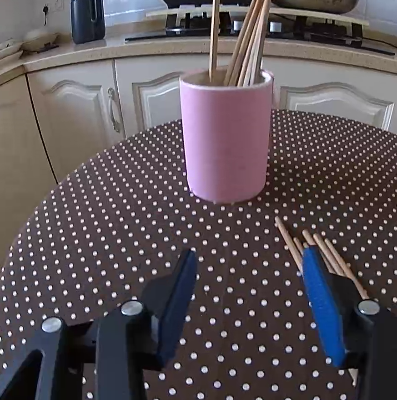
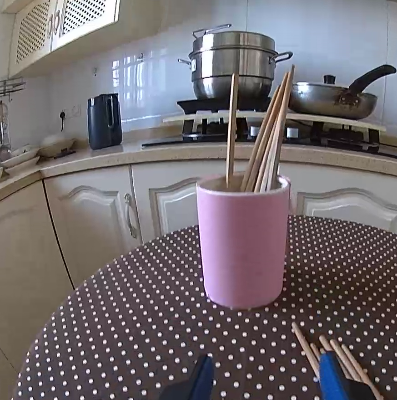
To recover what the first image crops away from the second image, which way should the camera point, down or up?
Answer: up
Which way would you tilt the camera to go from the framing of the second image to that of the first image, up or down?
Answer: down
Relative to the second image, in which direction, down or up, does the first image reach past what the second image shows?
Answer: down
